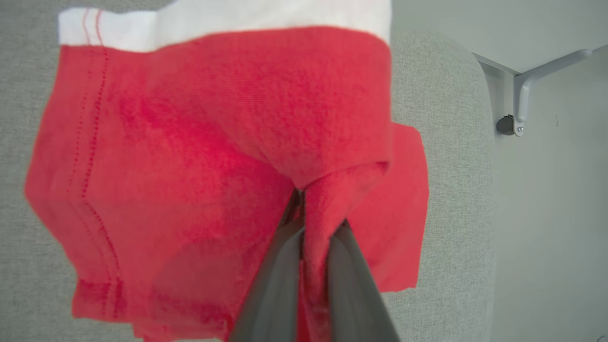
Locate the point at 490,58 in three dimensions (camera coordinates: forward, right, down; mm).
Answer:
(654, 528, -318)

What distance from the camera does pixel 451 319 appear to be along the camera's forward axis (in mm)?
236

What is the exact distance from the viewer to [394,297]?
220mm

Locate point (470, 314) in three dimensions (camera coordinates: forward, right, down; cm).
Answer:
(24.1, 17.3, 15.0)

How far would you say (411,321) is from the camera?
0.23 meters

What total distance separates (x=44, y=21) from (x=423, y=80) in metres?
0.29

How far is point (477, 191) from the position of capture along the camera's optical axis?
8.75 inches

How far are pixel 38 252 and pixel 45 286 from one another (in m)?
0.02

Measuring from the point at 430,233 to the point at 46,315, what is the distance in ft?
0.98

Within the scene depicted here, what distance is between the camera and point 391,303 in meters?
0.22

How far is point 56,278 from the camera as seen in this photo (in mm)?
140

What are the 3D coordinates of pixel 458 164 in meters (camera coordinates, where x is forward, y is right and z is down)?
(0.218, 0.143, -0.005)

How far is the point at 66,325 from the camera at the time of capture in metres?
0.14

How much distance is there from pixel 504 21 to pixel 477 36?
0.06m

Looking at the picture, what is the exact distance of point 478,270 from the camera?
0.788 feet

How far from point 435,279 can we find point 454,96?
0.591 feet

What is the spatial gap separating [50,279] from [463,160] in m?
0.33

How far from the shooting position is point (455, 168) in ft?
0.71
